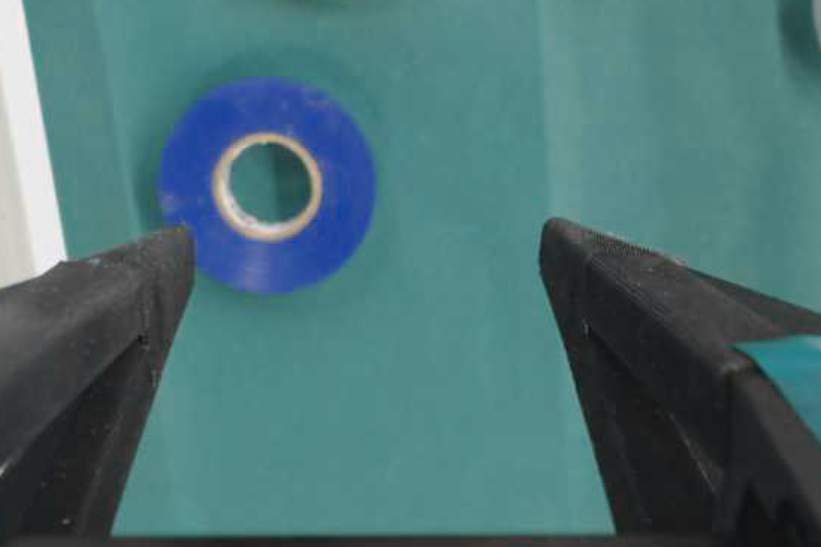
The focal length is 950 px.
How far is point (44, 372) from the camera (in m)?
0.10
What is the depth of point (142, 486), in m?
0.36
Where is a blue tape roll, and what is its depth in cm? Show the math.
Pixel: (296, 114)
Opposite edges: (208, 96), (330, 273)
Apparent span = √((330 − 208)² + (273 − 96)²) = 215 px
Physical span ≈ 7.4 cm
Depth = focal length × physical span ÷ apparent span = 950 × 7.4 ÷ 215 = 32.7 cm
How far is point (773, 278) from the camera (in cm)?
35.0
